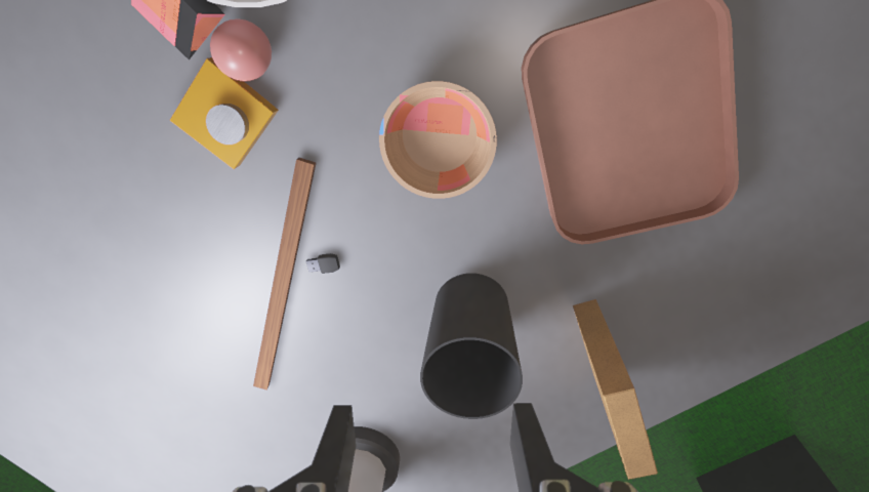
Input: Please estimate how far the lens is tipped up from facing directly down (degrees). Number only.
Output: 25
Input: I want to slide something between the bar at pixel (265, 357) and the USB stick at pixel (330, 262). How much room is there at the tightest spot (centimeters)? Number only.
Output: 1.0
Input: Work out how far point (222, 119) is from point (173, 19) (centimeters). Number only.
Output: 7.6
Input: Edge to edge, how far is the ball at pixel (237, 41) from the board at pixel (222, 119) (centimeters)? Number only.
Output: 0.6
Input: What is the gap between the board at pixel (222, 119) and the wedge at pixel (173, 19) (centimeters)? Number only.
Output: 1.2
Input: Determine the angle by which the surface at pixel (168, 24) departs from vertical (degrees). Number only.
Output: 49
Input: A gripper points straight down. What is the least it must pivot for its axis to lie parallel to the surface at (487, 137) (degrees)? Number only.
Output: 23
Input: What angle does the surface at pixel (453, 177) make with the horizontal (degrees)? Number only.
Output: 63
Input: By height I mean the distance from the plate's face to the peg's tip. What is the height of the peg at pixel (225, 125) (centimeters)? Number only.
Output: 0.9
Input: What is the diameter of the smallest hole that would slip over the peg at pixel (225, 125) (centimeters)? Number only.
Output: 3.1
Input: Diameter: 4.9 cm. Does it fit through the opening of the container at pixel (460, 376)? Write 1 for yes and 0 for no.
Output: 1
